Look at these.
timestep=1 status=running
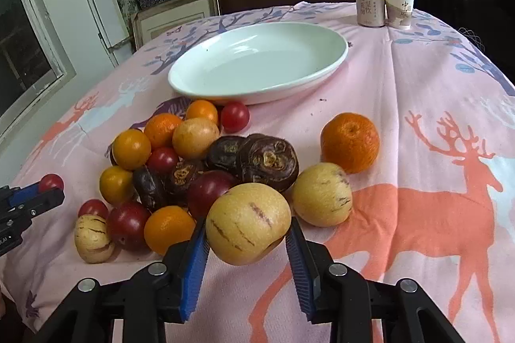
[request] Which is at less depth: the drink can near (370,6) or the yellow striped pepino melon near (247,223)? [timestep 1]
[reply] yellow striped pepino melon
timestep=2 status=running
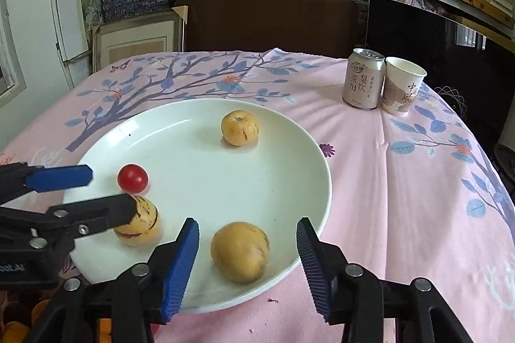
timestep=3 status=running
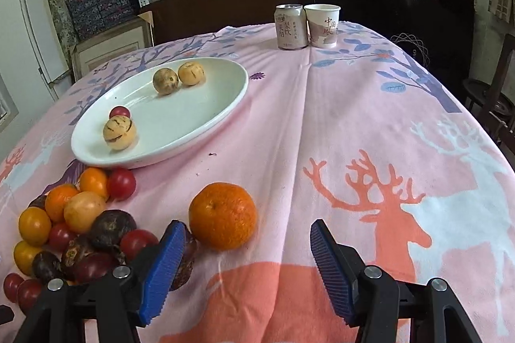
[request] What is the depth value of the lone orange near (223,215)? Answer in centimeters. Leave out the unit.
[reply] 14.7
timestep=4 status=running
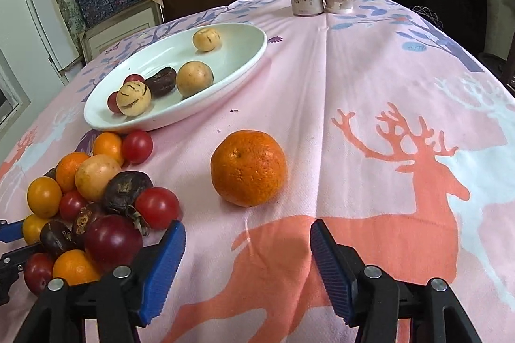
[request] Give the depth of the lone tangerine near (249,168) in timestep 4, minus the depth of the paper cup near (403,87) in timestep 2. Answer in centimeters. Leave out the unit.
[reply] -17.7
